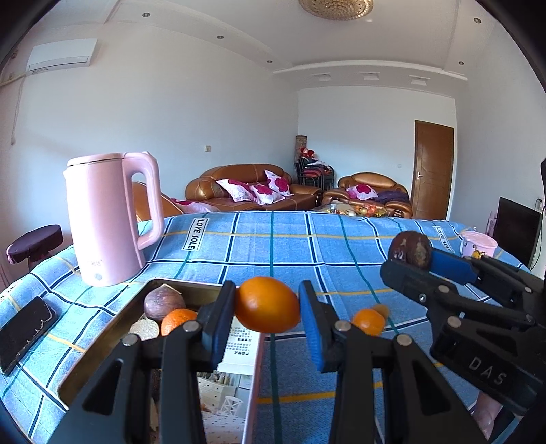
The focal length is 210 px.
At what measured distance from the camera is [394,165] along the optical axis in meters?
3.371

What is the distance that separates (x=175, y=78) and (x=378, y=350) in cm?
289.6

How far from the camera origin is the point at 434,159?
288.8 centimetres

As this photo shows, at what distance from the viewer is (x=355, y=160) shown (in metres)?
3.789

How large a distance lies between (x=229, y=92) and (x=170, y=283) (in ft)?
10.658

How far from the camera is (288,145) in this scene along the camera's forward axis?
162.16 inches

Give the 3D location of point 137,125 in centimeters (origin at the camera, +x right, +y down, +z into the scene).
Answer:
(-140.2, -116.7, 170.3)

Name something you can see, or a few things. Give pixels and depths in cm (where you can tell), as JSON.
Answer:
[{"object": "pale round fruit", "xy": [144, 329], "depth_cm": 16.5}, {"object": "pink kettle", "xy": [110, 218], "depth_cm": 26.1}, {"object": "blue checked cloth", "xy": [273, 246], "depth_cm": 39.1}, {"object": "dark purple fruit", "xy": [164, 303], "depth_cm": 19.1}, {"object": "pink tin box", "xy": [102, 341], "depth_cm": 12.6}, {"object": "black phone", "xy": [23, 330]}]

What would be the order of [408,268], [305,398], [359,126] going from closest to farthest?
1. [408,268]
2. [305,398]
3. [359,126]

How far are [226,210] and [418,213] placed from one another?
3.662 metres

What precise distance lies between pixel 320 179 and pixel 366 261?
11.872 feet

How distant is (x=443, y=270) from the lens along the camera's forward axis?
11.3 cm

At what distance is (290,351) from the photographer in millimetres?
190

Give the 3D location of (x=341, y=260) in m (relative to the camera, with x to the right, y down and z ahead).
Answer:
(0.136, 0.048, 0.362)

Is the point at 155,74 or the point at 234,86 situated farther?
the point at 234,86

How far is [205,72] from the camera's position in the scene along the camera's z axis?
7.037 feet

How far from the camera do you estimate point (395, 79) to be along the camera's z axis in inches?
97.93
